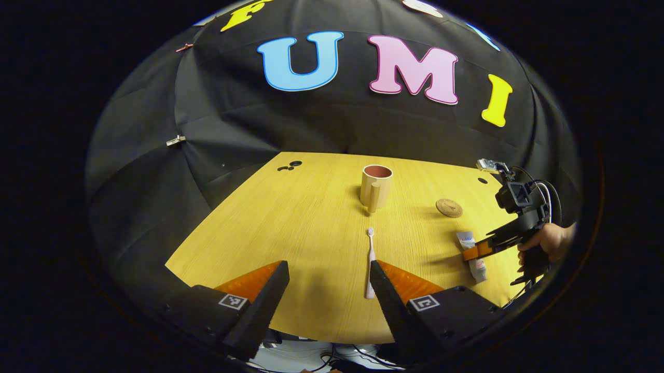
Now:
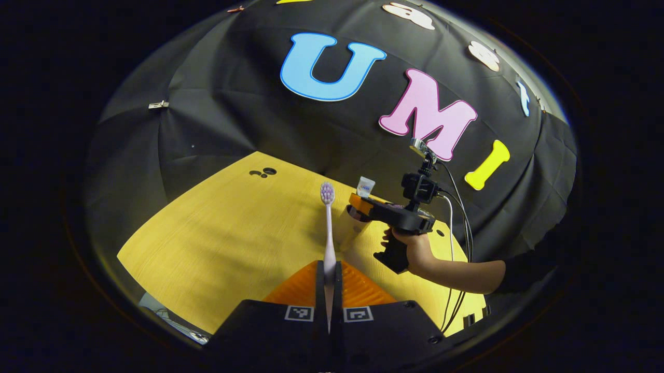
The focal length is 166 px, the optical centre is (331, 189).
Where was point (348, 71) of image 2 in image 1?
[321, 57]
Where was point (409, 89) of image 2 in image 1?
[380, 52]
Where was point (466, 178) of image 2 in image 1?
[483, 117]
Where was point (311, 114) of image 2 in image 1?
[310, 103]
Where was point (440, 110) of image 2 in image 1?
[419, 60]
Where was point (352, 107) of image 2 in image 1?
[341, 84]
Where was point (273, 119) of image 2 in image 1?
[282, 119]
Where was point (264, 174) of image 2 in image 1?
[291, 167]
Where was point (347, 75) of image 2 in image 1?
[322, 60]
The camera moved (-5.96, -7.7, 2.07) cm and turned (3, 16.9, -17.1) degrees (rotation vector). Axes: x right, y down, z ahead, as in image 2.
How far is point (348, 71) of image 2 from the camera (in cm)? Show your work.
In image 1: (321, 57)
Lens distortion: too large to triangulate
Depth ~ 40.5 cm
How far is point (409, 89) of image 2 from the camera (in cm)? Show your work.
In image 1: (380, 52)
Lens distortion: too large to triangulate
Depth ~ 41.5 cm
